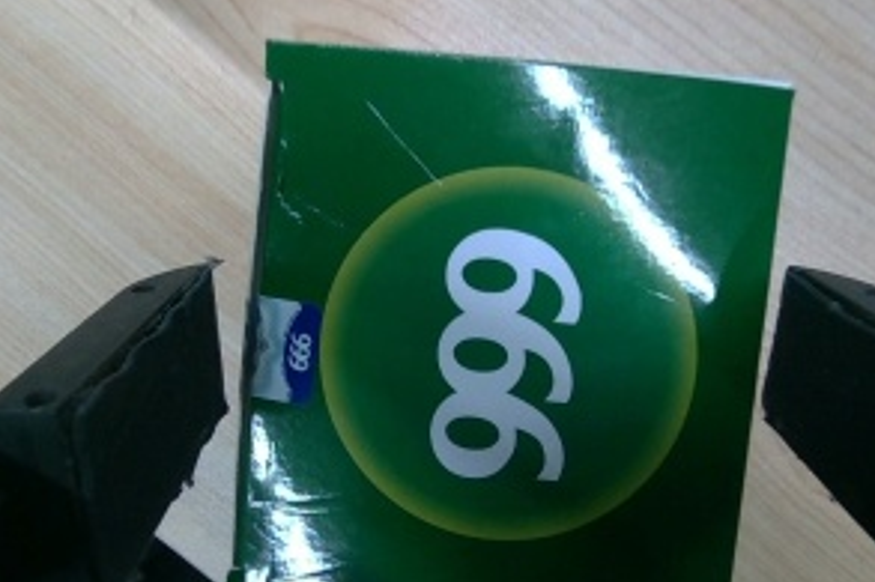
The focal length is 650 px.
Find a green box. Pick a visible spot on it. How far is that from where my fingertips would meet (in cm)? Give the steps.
Where the fingertips would meet: at (486, 291), depth: about 11.2 cm
Green box: at (512, 252), depth: about 9.3 cm
Forward = object depth - fingertip depth = 9.3 - 11.2 = -1.9 cm
Right of the fingertips: about 0.2 cm
Down from the fingertips: about -0.7 cm
Straight-line distance = sqrt(forward^2 + right^2 + down^2) = sqrt((-1.9)^2 + 0.2^2 + (-0.7)^2) = 2.0 cm
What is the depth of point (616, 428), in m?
0.09
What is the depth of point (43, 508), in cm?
6.1
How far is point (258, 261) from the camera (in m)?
0.10
